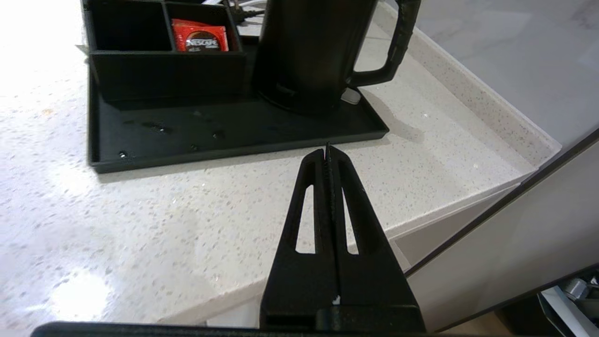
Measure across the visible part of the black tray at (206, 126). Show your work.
Physical size ~ 35.0 cm
Edge pixels: (88, 124), (388, 131)
Size in pixels = sqrt((388 - 88)**2 + (131 - 124)**2) = 300 px
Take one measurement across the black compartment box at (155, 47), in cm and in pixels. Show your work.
Physical size ~ 15.7 cm
Edge pixels: (89, 51), (241, 43)
Size in pixels = sqrt((241 - 89)**2 + (51 - 43)**2) = 152 px
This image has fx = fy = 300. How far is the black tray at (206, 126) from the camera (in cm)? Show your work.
Depth = focal length * physical size / size in pixels = 300 * 35.0 / 300 = 35.0 cm
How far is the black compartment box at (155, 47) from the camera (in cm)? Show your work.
Depth = focal length * physical size / size in pixels = 300 * 15.7 / 152 = 31.0 cm
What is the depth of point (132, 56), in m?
0.303
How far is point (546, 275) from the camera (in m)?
0.499
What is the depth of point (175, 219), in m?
0.265
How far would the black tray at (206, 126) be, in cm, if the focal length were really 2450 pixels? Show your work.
Depth = focal length * physical size / size in pixels = 2450 * 35.0 / 300 = 285.8 cm
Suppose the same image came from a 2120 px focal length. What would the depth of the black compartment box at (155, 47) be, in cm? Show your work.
Depth = focal length * physical size / size in pixels = 2120 * 15.7 / 152 = 219.0 cm
